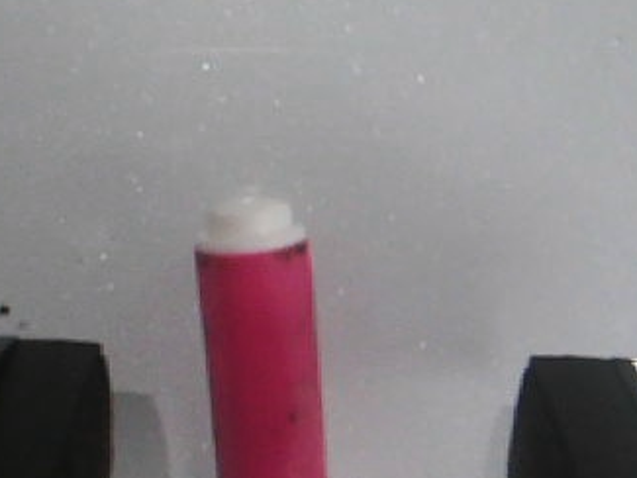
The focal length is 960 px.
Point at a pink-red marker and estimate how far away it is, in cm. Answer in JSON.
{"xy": [263, 457], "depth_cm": 13.6}
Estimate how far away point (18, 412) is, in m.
0.097
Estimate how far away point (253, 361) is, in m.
0.136
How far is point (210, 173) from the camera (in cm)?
14.2
